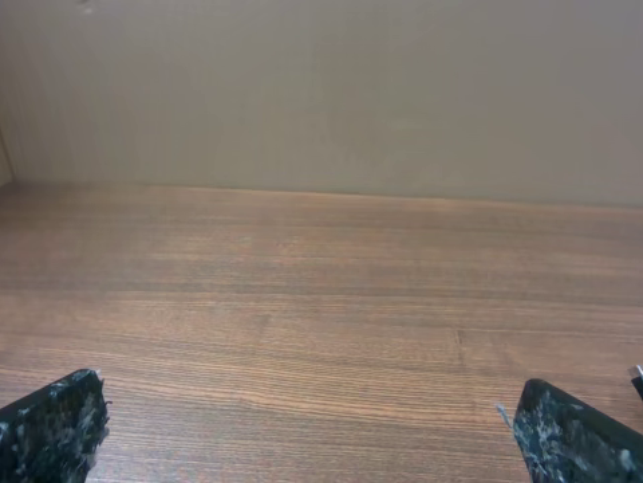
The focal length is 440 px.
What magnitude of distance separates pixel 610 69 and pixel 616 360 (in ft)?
1.19

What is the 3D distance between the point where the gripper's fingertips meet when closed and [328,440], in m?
0.21

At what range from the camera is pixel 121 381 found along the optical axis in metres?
0.32

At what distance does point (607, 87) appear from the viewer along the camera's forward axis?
0.53 m

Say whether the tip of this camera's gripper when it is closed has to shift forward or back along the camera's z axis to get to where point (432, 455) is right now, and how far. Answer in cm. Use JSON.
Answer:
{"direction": "forward", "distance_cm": 17.7}

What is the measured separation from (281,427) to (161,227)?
1.093 ft

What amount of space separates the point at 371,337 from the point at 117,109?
0.49 metres

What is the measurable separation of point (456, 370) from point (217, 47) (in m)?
0.47

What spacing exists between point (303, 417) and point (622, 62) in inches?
21.30

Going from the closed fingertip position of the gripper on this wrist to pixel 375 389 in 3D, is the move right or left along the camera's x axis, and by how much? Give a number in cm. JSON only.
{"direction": "right", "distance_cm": 4.2}

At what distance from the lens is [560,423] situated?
0.263 ft

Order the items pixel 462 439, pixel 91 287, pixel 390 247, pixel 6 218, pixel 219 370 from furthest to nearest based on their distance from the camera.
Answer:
pixel 6 218, pixel 390 247, pixel 91 287, pixel 219 370, pixel 462 439

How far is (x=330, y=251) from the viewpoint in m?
0.49

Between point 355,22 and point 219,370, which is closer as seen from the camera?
point 219,370

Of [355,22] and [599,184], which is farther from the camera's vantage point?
[599,184]

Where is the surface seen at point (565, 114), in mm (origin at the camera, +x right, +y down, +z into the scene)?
(308, -160, 549)

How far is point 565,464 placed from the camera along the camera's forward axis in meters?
0.08

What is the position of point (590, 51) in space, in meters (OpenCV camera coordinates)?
(0.316, -0.223, 0.511)

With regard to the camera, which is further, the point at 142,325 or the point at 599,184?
the point at 599,184

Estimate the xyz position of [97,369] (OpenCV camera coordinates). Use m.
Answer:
(-0.172, 0.098, 0.329)

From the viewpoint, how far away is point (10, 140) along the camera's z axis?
643 millimetres

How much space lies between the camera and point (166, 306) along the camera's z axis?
0.40 metres

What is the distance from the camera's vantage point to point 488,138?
0.57m

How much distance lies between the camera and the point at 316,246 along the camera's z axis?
1.630ft

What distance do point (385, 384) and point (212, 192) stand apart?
1.344 ft

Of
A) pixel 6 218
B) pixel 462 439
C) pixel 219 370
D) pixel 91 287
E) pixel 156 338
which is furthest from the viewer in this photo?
pixel 6 218

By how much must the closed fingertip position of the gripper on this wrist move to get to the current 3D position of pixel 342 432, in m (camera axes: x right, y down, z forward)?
(0.016, 0.092, 0.191)
